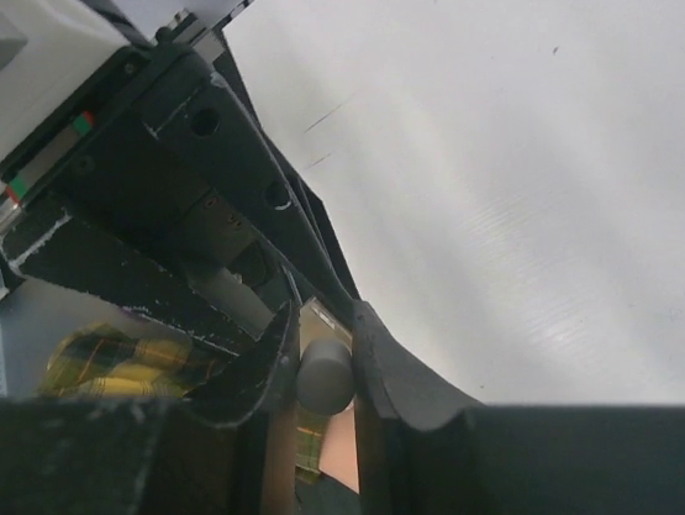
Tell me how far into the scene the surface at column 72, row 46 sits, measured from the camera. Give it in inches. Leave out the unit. 4
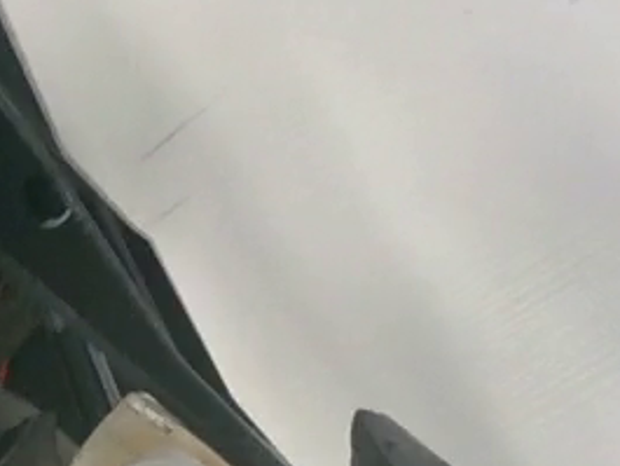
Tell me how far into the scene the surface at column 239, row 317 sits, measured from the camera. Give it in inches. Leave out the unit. 18
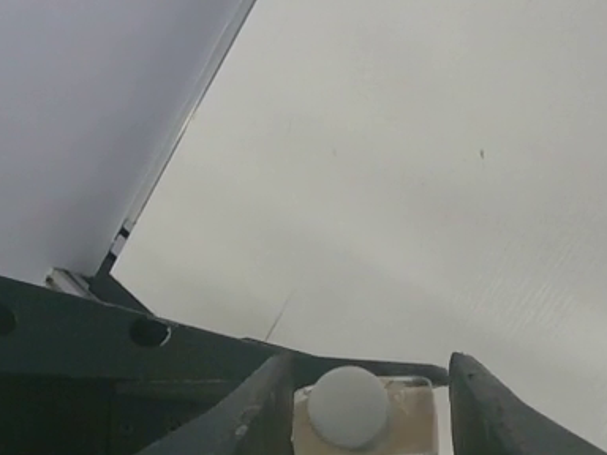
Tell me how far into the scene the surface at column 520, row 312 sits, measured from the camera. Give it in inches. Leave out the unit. 16
